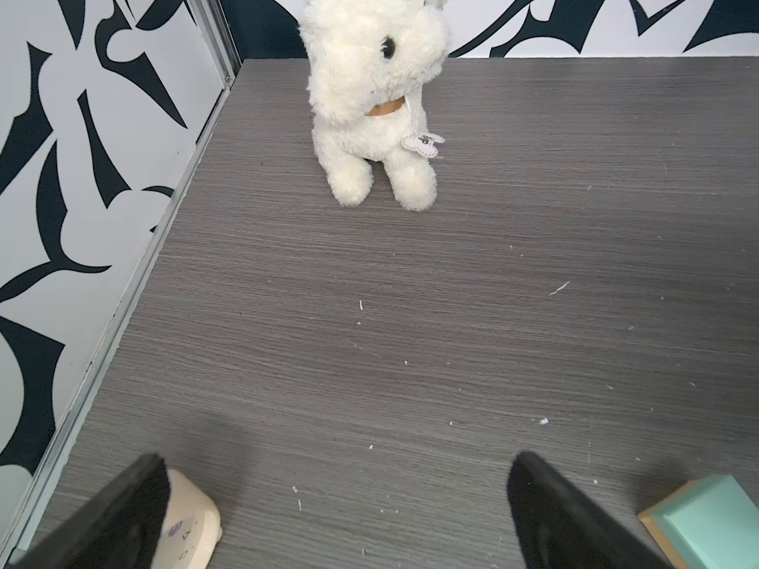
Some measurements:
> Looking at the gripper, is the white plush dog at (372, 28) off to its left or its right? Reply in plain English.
To reach the white plush dog at (372, 28), the hand has to go right.
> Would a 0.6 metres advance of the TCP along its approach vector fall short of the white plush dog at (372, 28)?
No.
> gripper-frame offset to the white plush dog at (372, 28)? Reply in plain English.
The TCP reaches the white plush dog at (372, 28) after a tool-frame translation of 0.029 metres right, 0.117 metres up and 0.232 metres forward.
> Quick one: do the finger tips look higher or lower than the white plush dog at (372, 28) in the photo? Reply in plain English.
In the photo, the finger tips appear lower than the white plush dog at (372, 28).
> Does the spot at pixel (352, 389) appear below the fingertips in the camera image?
No.
